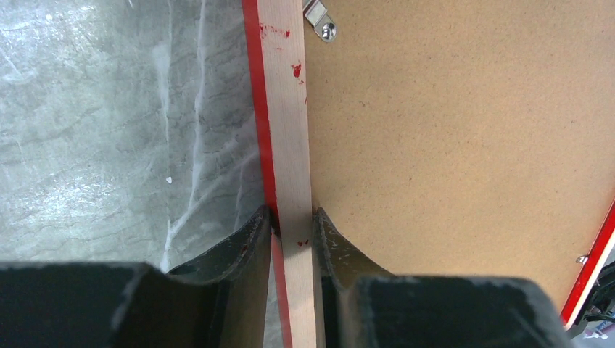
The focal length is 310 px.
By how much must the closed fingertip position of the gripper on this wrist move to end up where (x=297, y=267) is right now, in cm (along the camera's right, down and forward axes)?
(0.2, 2.7, 0.1)

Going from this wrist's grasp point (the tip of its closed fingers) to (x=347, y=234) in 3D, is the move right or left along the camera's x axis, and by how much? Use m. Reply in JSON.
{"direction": "right", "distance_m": 0.028}

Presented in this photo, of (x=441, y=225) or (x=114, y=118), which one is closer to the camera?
(x=114, y=118)

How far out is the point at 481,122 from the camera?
0.564ft

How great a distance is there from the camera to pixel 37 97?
100 mm

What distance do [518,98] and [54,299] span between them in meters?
0.21

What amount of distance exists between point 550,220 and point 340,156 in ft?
0.71

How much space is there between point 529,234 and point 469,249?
68 millimetres

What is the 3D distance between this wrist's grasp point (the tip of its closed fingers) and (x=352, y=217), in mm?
32

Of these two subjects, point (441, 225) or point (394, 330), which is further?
point (441, 225)

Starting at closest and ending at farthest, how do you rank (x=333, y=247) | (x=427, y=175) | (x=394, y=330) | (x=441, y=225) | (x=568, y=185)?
(x=394, y=330)
(x=333, y=247)
(x=427, y=175)
(x=441, y=225)
(x=568, y=185)

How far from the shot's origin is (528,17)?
0.15 meters

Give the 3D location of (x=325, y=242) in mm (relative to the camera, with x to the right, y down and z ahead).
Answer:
(6, 21, 98)

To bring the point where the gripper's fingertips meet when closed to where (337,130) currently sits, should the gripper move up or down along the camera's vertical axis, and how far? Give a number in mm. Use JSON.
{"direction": "up", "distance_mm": 37}

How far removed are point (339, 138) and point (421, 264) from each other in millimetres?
116

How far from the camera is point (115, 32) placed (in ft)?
0.33

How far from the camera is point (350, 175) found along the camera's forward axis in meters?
0.15

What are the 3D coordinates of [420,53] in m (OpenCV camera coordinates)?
(0.051, -0.054, 0.138)

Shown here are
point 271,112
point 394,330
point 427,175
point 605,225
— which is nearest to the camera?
point 394,330

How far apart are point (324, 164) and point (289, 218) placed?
0.03 m

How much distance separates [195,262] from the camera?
80 millimetres

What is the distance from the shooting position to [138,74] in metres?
0.11

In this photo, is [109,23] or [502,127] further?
[502,127]

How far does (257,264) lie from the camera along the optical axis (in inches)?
3.15

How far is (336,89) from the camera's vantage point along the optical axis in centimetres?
12.9

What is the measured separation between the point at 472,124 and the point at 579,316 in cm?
40.5

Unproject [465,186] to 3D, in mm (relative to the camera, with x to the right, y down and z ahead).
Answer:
(97, 6, 190)
